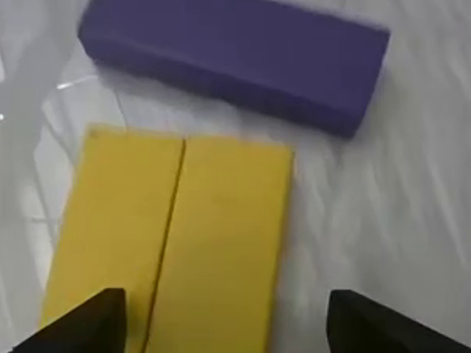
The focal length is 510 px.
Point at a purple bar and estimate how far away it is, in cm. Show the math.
Position in the image: (233, 45)
Edge pixels: (89, 1), (375, 86)
Span in the image = √((375 − 89)² + (86 − 1)²) = 298 px
True span ≈ 7.7 cm
Distance = focal length × true span ÷ span in the image = 510 × 7.7 ÷ 298 = 13.2 cm
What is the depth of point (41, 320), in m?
0.12
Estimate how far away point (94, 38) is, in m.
0.14
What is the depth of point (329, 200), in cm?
12.7
